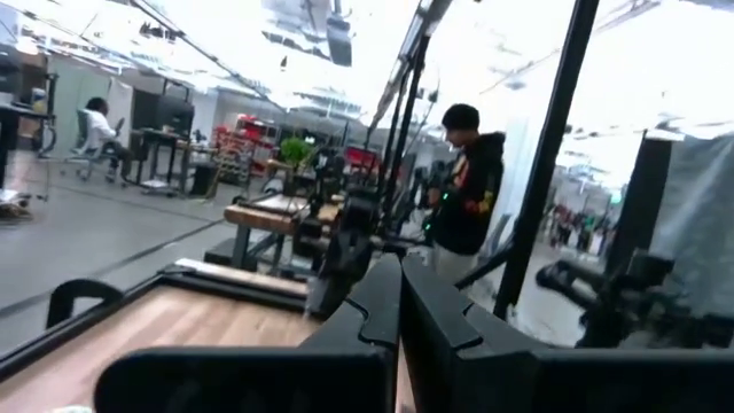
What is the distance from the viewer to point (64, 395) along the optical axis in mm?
422

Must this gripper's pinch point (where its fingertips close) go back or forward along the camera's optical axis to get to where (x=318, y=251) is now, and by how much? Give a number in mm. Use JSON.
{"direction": "forward", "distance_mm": 546}

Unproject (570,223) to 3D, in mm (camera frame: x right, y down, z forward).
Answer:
(2305, 146, 4242)

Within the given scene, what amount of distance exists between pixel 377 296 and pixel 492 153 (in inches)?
80.32

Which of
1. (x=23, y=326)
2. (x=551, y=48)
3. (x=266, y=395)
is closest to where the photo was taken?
(x=266, y=395)

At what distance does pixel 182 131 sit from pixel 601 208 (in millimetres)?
5302

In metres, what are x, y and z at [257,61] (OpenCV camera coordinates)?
(-1.506, -1.998, 4.959)

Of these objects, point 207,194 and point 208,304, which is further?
point 207,194

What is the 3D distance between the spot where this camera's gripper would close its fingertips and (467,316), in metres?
0.042

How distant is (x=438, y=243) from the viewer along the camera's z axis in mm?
2026

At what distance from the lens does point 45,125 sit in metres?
3.913

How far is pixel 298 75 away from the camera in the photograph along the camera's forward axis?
4930 mm

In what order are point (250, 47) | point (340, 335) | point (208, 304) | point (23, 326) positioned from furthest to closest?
point (250, 47) > point (23, 326) > point (208, 304) > point (340, 335)

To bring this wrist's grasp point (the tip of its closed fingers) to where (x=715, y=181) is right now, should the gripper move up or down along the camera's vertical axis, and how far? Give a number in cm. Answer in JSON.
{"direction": "up", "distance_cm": 17.3}

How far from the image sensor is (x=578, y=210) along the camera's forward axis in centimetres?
422.9

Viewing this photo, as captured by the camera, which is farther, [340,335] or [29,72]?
[29,72]

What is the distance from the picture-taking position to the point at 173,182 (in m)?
4.948

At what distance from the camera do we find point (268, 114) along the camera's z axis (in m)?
4.998

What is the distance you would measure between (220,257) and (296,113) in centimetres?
332.2

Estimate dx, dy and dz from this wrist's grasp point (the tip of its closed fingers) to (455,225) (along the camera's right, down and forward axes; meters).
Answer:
(0.451, 0.062, 1.882)

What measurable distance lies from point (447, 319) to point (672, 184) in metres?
2.721

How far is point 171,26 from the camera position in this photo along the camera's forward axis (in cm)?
480.1

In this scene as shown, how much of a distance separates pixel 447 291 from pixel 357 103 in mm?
5057

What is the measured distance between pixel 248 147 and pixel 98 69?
2.020 meters

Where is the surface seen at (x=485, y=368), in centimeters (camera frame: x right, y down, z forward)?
(1.5, 2.1, 4.9)

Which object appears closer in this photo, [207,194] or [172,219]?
[172,219]

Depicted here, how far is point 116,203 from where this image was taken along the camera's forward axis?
13.682 feet
